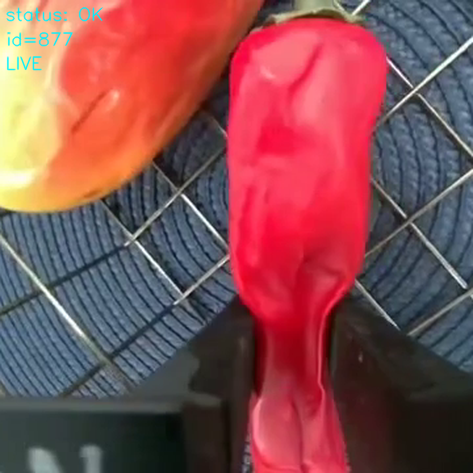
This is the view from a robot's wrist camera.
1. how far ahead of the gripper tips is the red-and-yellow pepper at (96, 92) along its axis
roughly 0.006 meters
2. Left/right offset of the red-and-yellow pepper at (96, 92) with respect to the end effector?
left: 0.044 meters
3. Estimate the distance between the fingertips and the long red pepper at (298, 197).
roughly 0.035 meters
